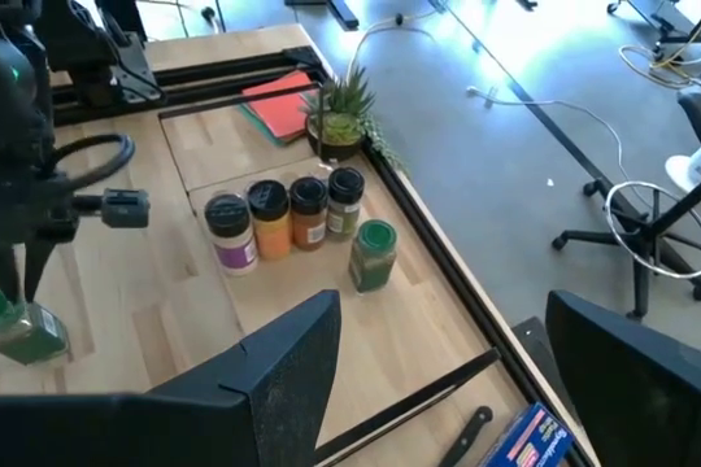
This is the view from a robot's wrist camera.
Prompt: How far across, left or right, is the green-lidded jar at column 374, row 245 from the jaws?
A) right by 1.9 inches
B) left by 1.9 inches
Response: B

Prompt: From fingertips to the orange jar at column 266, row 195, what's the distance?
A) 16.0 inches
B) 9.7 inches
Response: A

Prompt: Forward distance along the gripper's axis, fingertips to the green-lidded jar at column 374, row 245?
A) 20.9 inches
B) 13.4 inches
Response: B

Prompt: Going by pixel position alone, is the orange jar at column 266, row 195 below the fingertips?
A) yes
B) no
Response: B

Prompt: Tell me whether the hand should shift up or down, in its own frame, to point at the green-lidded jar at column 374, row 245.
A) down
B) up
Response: A

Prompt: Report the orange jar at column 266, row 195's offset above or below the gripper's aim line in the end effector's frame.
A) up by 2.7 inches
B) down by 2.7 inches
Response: B

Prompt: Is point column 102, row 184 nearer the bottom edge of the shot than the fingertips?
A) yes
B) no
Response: B

